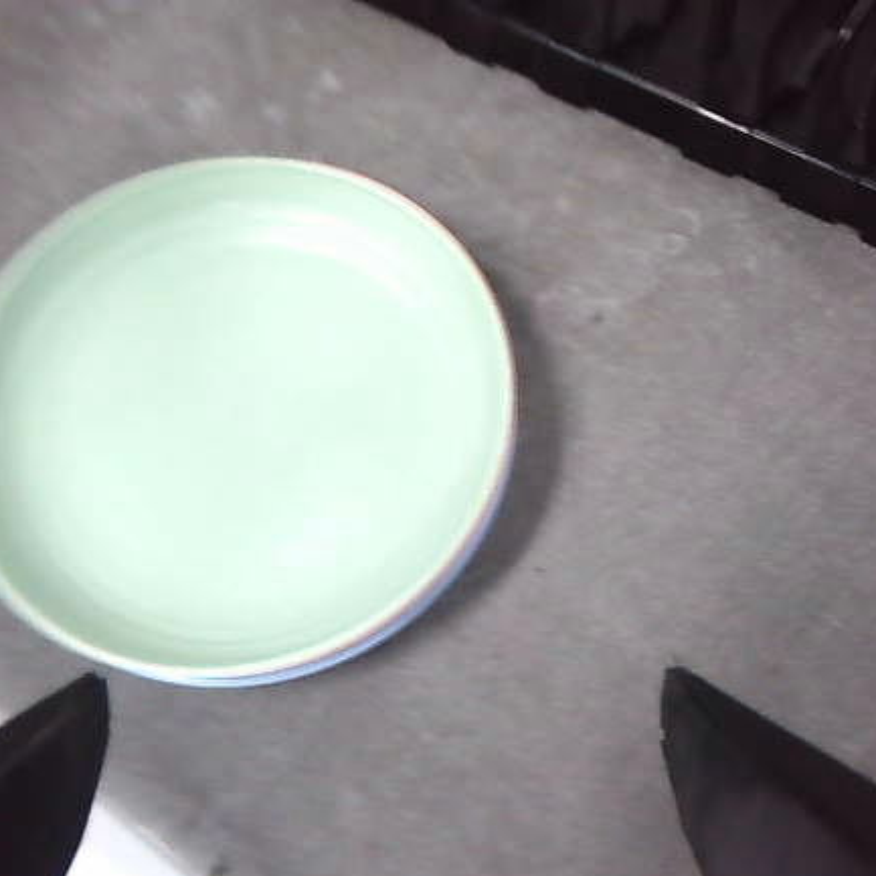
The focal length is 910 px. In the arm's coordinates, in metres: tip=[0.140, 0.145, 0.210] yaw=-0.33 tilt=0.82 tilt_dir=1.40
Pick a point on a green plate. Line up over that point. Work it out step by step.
Green plate: pixel (227, 423)
Where the gripper would land: (480, 825)
Error right in the picture ~ -0.092 m
Error up in the picture ~ 0.146 m
Picture right, in the arm's axes = (cos(yaw), sin(yaw)) = (cos(-0.33), sin(-0.33)) = (0.946, -0.324)
Picture up, in the arm's axes = (-sin(yaw), cos(yaw)) = (0.324, 0.946)
Move = error right * picture right + error up * picture up = -0.092 * (0.946, -0.324) + 0.146 * (0.324, 0.946) = (-0.040, 0.168) m
Goal = tip + move = (0.140, 0.145) + (-0.040, 0.168) = (0.100, 0.313) m
Length of the move = sqrt((-0.040)**2 + 0.168**2) = 0.173 m
Lined up to begin with (within 0.02 m)? 0.173 >= 0.02, so no
